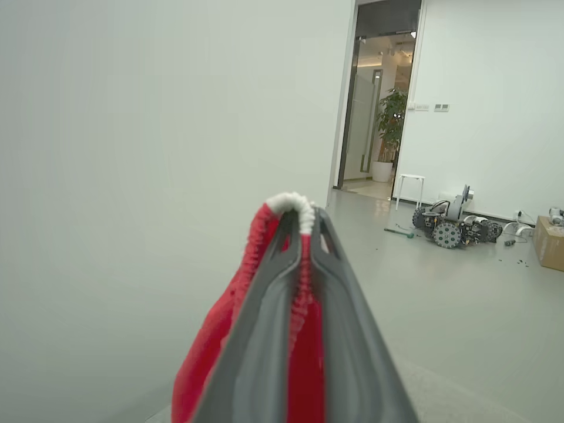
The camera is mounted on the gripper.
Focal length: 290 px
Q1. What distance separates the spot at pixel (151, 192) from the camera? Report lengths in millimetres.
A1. 568 millimetres or so.

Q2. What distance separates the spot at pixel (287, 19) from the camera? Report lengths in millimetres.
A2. 733 millimetres or so.

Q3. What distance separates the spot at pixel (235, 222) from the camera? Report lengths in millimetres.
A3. 754 millimetres or so.

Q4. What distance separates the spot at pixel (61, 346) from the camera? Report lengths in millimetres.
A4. 508 millimetres or so.

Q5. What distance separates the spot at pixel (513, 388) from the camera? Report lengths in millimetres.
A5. 1069 millimetres or so.

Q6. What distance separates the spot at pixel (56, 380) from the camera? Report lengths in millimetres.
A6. 512 millimetres or so.

